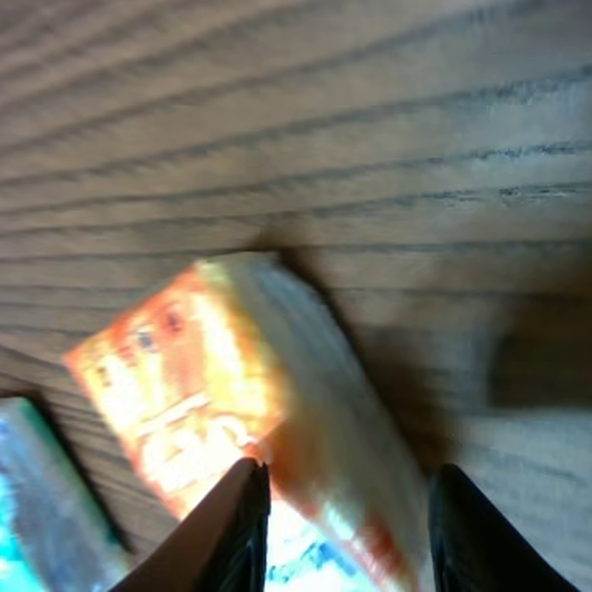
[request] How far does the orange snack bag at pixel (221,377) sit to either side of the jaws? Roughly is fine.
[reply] left by 1 inch
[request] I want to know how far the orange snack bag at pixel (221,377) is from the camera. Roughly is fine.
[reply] 4 inches
